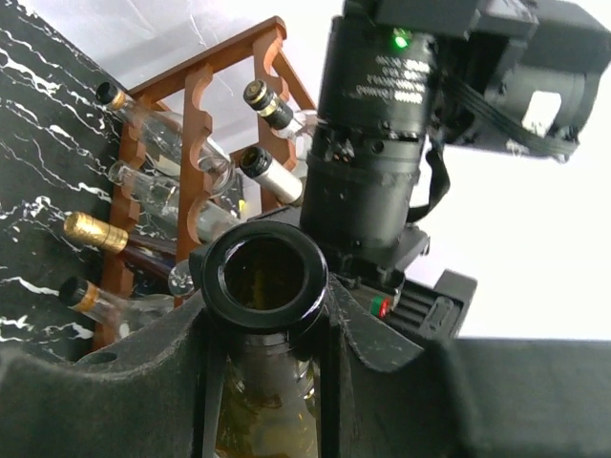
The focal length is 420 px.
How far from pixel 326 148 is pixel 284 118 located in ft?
0.88

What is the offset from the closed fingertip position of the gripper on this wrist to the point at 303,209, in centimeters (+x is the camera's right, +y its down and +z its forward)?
(1.0, -2.9, 7.0)

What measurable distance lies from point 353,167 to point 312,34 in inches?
20.40

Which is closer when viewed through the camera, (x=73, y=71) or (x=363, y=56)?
(x=363, y=56)

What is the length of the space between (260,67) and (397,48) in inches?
14.75

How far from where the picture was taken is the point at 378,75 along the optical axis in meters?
0.18

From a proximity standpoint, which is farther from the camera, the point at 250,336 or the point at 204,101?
the point at 204,101

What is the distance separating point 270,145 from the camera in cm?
45.4

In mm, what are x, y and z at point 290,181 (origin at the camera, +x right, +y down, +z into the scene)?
(-15, -46, 404)

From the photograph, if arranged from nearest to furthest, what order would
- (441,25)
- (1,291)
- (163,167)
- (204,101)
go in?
(441,25) < (1,291) < (163,167) < (204,101)

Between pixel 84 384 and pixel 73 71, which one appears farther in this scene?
pixel 73 71

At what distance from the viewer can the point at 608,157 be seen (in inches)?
25.63

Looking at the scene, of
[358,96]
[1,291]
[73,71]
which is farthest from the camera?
[73,71]

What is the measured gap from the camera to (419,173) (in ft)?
0.69

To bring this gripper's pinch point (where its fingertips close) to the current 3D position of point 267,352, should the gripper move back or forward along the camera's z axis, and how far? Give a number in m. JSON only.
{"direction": "back", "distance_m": 0.050}

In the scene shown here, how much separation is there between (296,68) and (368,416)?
699 millimetres

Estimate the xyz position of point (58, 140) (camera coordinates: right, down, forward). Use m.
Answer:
(-0.296, -0.106, 0.486)

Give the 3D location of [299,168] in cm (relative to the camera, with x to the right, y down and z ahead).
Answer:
(-0.7, -6.7, 45.8)

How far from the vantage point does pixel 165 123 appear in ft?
1.97

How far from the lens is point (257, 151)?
0.37m

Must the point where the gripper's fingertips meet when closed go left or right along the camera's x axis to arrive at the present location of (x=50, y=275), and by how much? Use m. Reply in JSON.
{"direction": "left", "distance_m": 0.258}

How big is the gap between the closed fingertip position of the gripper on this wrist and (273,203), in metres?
0.28

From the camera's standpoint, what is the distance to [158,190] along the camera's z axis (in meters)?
0.56

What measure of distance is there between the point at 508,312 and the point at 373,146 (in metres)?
0.57

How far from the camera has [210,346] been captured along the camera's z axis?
4.02 inches

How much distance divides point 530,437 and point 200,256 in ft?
0.69

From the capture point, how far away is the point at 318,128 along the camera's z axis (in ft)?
0.67
